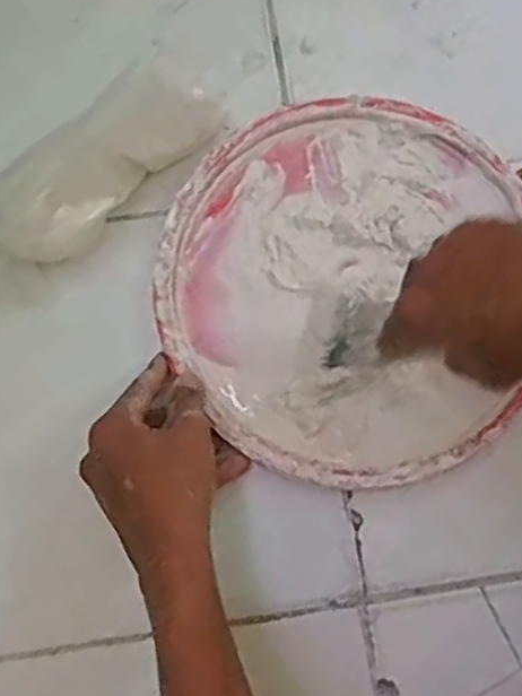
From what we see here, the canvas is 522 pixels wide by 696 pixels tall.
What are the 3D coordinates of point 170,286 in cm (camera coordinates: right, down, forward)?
(-6.6, -4.7, 56.0)

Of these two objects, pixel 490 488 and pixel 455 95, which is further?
pixel 455 95

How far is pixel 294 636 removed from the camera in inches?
20.96

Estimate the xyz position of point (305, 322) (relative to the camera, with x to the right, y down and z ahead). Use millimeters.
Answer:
(33, -20, 557)

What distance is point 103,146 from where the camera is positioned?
1.722 ft

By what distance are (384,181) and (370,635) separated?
1.049 ft

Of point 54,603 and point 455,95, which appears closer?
point 54,603

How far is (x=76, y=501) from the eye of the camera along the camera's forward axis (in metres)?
0.556

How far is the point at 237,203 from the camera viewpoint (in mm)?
583

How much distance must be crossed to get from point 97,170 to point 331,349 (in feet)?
0.680

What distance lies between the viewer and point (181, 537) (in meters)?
0.434

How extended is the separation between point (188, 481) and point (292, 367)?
0.426 ft

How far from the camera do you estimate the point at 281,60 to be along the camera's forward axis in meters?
0.614

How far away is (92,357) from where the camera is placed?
1.881 feet

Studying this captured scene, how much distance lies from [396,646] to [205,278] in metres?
0.282

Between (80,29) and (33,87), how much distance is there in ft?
0.218

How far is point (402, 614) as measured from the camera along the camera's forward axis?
533mm

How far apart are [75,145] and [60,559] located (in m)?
0.282

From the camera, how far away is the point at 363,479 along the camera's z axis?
20.68 inches

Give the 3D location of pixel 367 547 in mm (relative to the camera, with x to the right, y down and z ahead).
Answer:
(74, 133, 541)
